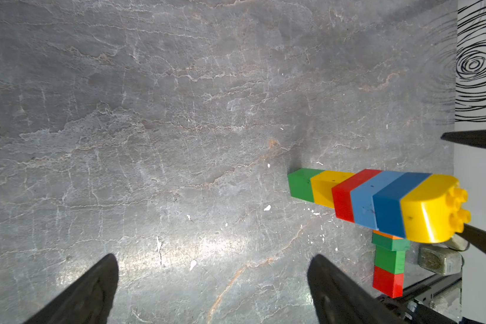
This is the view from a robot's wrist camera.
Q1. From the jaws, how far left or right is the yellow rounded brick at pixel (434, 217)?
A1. right: 163 mm

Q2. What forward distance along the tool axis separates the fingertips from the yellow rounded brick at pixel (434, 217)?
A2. about 47 mm

